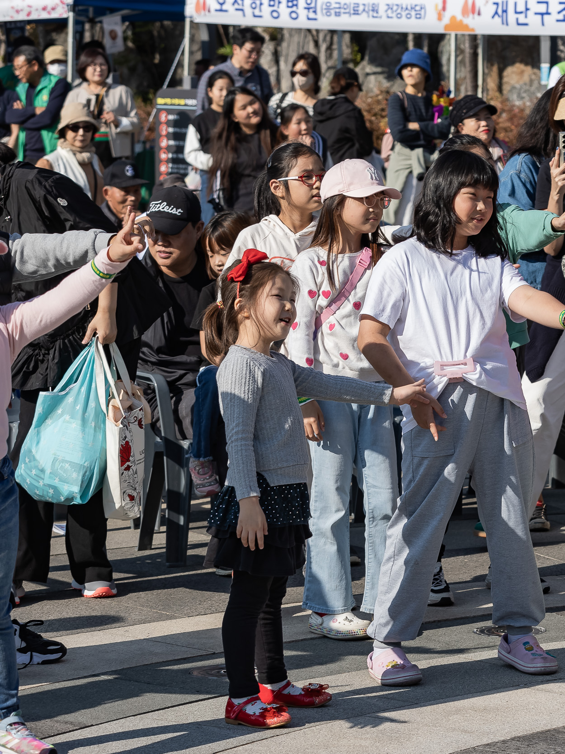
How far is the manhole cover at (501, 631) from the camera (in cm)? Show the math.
Endpoints: (473, 630), (545, 630)
Physical span ≈ 29.5 cm
Span in the image = 545 - 473 = 72 px
Focal length ≈ 2560 px
Depth = focal length * physical span / span in the image = 2560 * 29.5 / 72 = 1048.9 cm
